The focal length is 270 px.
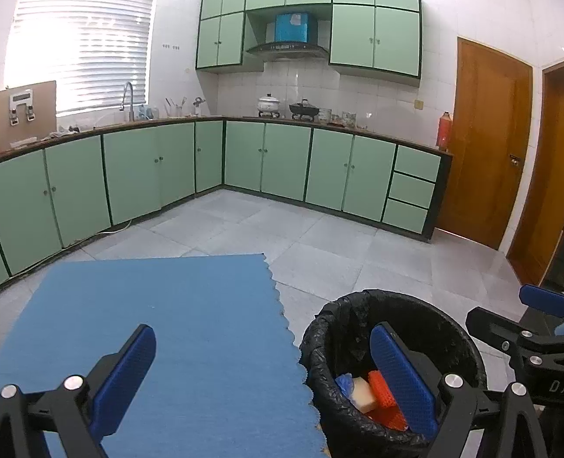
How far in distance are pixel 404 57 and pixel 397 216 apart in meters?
1.314

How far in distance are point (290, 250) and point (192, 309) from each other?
4.175 ft

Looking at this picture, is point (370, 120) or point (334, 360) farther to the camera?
point (370, 120)

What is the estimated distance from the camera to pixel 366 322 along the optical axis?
49.7 cm

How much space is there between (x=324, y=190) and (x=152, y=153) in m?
1.435

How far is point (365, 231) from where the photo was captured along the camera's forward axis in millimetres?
2072

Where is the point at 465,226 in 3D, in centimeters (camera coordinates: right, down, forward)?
(180.5, -6.0, 219.3)

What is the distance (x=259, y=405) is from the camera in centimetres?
29.6

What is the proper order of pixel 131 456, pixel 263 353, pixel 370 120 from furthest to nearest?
pixel 370 120 → pixel 263 353 → pixel 131 456

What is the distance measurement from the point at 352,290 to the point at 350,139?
1227mm

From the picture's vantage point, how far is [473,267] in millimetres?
1715

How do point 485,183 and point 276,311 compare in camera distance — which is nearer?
point 276,311

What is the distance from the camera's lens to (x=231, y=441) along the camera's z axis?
0.239m

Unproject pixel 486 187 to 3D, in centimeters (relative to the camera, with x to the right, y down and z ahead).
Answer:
(194.5, -42.6, 197.9)

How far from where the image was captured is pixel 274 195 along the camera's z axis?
2519 mm

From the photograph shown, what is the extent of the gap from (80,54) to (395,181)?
271.5cm

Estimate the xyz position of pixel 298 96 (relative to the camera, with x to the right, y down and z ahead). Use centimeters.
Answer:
(19.0, -136.2, 252.4)

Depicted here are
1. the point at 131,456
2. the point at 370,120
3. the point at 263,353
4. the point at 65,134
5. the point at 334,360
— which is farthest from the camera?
the point at 370,120

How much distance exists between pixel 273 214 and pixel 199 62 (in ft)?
6.188

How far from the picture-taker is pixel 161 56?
2018 millimetres

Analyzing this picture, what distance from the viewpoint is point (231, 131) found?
2.456 meters

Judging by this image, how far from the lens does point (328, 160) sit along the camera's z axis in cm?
215.8

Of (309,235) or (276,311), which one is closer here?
(276,311)
